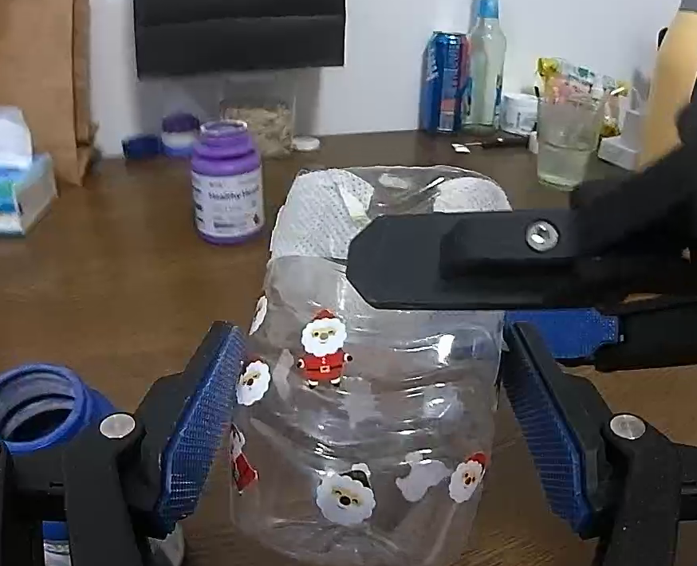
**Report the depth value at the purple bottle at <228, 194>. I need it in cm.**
40.0 centimetres

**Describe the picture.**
A gripper with blue-padded jaws is around a clear plastic container on a brown wooden table, with bottles, a can, a glass and other items behind it.

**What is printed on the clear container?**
Santa Claus figures and faces

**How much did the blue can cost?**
The photo doesn't show a price, so I can't tell what the can cost.

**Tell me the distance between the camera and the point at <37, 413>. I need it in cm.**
13.6 centimetres

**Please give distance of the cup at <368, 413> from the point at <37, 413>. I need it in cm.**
11.7 centimetres

